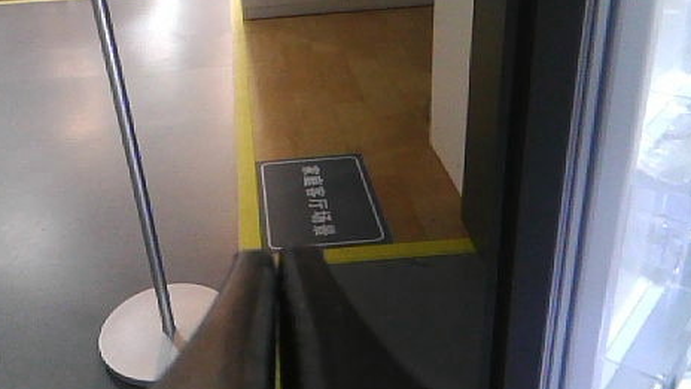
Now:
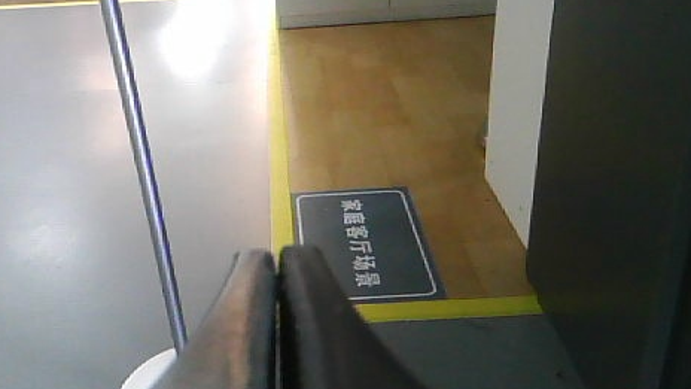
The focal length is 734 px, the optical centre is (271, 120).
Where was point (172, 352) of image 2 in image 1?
[152, 292]
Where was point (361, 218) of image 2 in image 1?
[319, 180]
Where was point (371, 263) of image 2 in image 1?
[327, 216]
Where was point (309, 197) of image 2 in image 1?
[272, 164]
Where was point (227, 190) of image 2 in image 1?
[196, 160]
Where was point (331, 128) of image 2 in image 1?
[292, 106]
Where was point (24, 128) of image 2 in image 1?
[4, 113]
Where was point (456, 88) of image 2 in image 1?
[407, 69]
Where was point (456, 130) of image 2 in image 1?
[406, 104]
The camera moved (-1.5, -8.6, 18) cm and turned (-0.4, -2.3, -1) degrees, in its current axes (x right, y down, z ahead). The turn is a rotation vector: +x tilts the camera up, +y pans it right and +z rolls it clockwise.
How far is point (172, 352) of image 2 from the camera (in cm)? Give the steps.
In image 1: (152, 292)
Lens distortion: small
With the camera's turn undone = (152, 292) rotated by (0.4, 2.3, 1) degrees = (179, 284)
Parallax in y = 284 − 352 = -68 px
Pixels from centre = 284 − 120 = 164 px
Depth = (focal length × move down − pixels from centre × move ahead) ÷ parallax = (734 × (-8.6) − 164 × 18) ÷ (-68) = (-6312.4 − 2952) ÷ (-68) = -9264.4 ÷ (-68) = 136.2 cm
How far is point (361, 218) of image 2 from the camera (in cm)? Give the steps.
In image 1: (319, 180)
Lens distortion: small
With the camera's turn undone = (319, 180) rotated by (0.4, 2.3, 1) degrees = (348, 176)
Parallax in y = 176 − 218 = -42 px
Pixels from centre = 176 − 120 = 56 px
Depth = (focal length × move down − pixels from centre × move ahead) ÷ parallax = (734 × (-8.6) − 56 × 18) ÷ (-42) = (-6312.4 − 1008) ÷ (-42) = -7320.4 ÷ (-42) = 174.3 cm
